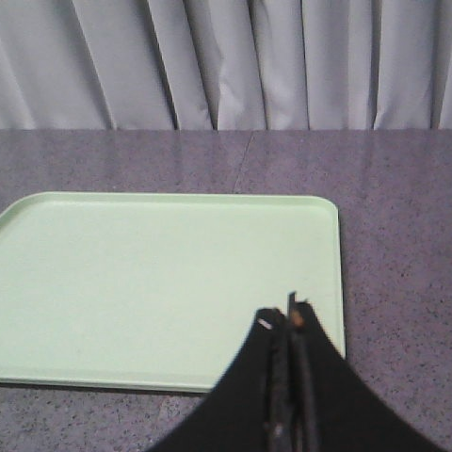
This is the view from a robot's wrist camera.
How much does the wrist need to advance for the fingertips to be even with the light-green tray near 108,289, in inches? 10.7 in ahead.
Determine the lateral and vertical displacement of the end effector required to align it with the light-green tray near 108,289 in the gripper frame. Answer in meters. Shift 0.157 m to the left and 0.140 m down.
